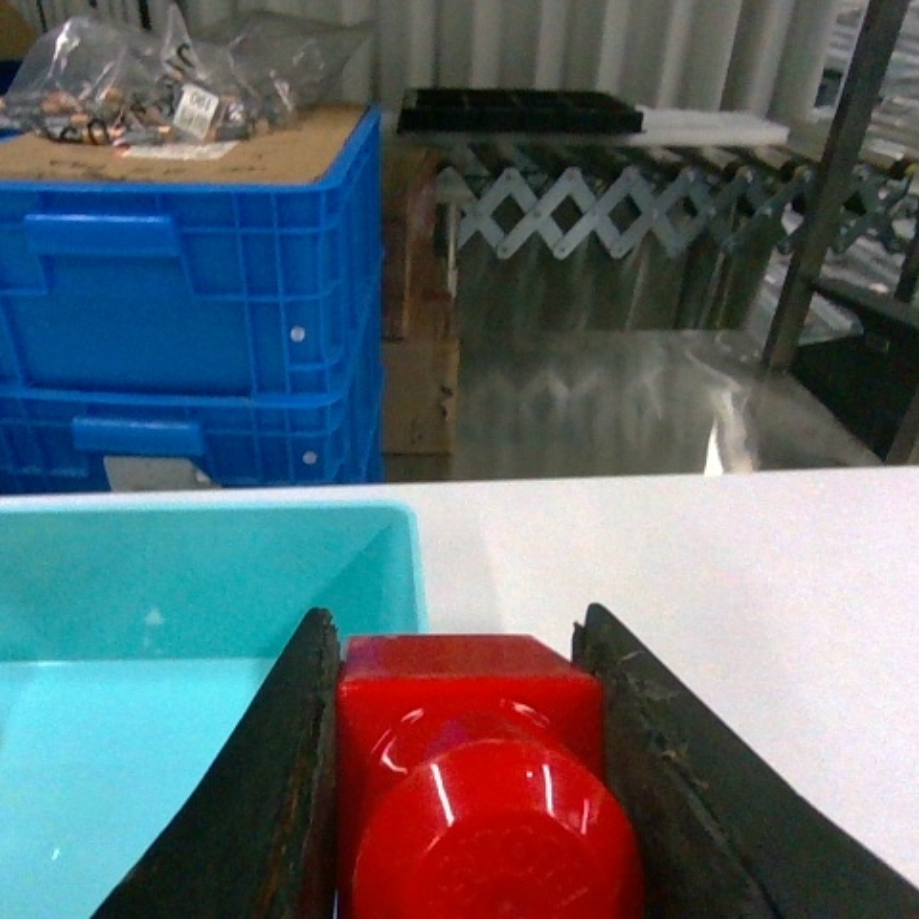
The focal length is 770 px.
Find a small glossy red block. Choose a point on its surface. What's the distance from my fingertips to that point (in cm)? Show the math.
Where the fingertips would meet: pixel (452, 653), depth: about 10.1 cm
Small glossy red block: pixel (477, 812), depth: about 6.7 cm
Forward = object depth - fingertip depth = 6.7 - 10.1 = -3.4 cm
Right of the fingertips: about -0.1 cm
Down from the fingertips: about 0.6 cm
Total distance = sqrt(forward^2 + right^2 + down^2) = sqrt((-3.4)^2 + (-0.1)^2 + 0.6^2) = 3.5 cm
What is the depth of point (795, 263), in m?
1.26
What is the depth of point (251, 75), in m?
0.75
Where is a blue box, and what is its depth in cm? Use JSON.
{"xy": [77, 286], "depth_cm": 55.9}
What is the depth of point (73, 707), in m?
0.40
